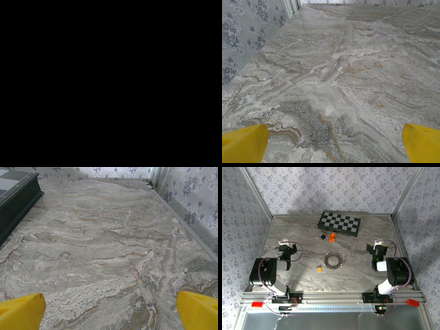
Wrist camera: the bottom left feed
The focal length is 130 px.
Query: Where along the depth axis is the chessboard at (15, 192), counting from the camera? Give it in m.
Result: 0.216 meters.
Query: For point (35, 269) and point (154, 227), which is farther from the camera?
Result: Point (154, 227).
Query: Point (189, 246) closer than point (199, 290)? Reply YES or NO.
Result: NO.
